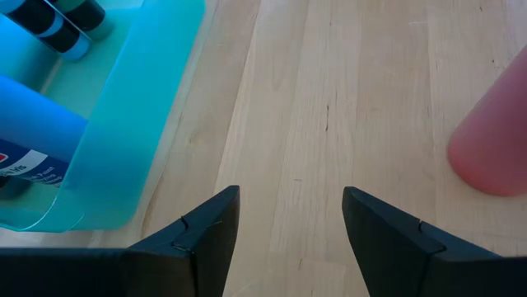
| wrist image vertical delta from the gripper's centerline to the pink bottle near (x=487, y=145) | up 1.5 centimeters |
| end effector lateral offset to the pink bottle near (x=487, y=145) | right 9.4 centimeters |
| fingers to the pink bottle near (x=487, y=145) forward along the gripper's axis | 2.1 centimeters |
